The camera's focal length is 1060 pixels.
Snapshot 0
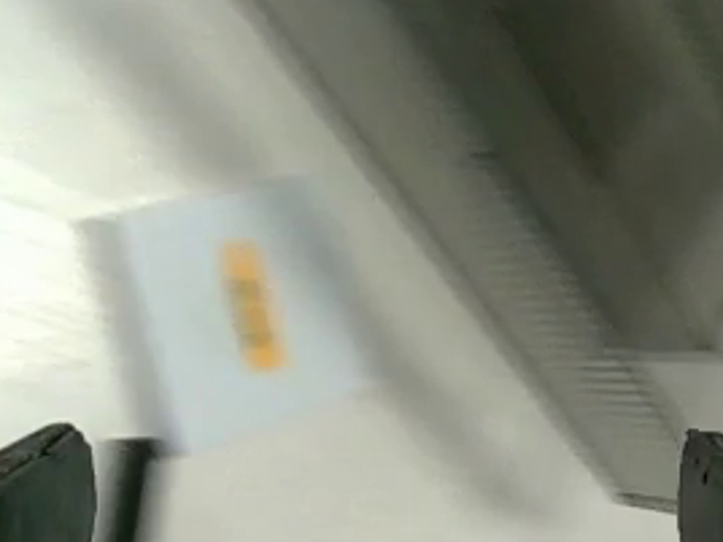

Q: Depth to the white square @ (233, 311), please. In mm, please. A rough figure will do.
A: 340 millimeters
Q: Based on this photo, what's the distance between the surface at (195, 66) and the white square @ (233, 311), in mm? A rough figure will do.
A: 78 millimeters
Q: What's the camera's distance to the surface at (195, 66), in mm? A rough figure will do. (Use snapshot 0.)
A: 342 millimeters
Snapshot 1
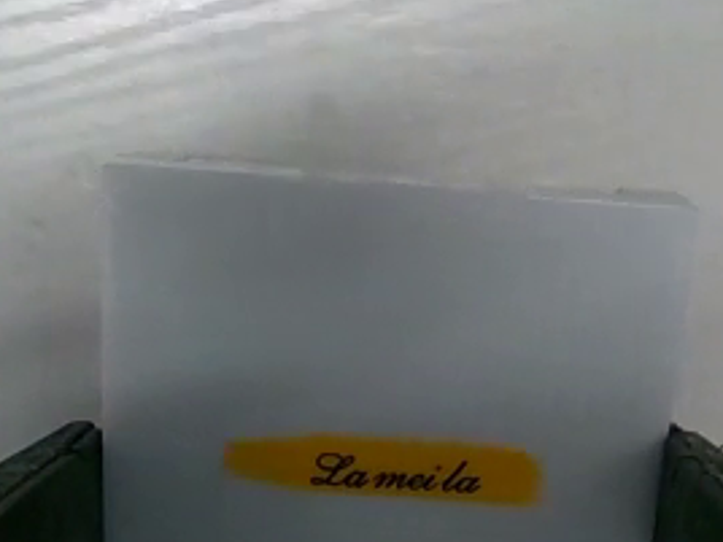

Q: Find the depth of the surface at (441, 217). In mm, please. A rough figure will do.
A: 135 millimeters
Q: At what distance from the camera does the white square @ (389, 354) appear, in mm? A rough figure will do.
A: 138 millimeters
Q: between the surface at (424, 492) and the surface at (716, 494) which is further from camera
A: The surface at (424, 492)
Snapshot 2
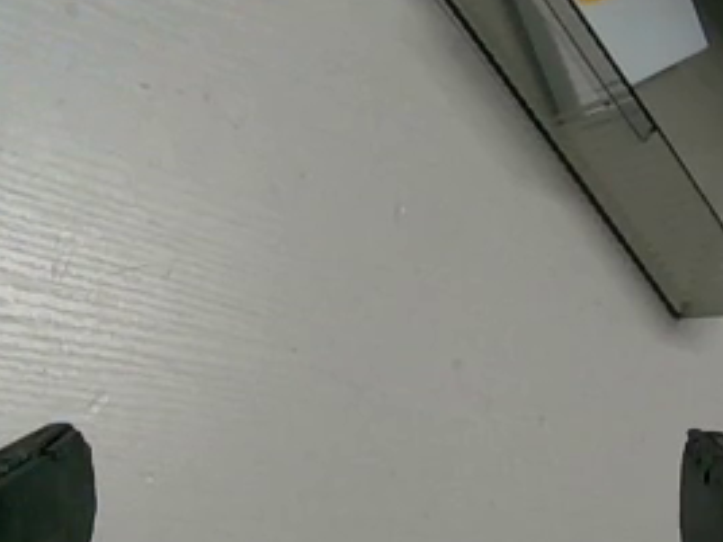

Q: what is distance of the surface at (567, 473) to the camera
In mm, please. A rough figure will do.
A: 372 millimeters
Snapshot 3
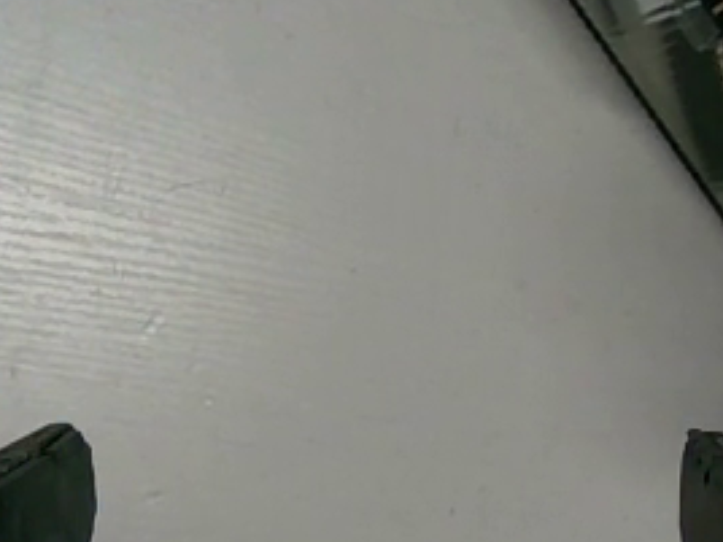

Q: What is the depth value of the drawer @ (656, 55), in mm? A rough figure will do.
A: 355 millimeters
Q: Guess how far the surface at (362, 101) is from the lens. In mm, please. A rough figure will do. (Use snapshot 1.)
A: 156 millimeters
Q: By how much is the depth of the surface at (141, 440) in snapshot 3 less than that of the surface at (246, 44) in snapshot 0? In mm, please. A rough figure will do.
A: 76 millimeters
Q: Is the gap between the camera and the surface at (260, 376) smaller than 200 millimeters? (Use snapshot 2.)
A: No
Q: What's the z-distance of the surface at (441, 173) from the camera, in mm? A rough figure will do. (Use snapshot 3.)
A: 333 millimeters
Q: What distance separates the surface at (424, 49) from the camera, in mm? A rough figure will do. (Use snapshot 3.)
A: 335 millimeters
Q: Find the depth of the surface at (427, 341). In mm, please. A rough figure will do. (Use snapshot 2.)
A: 349 millimeters
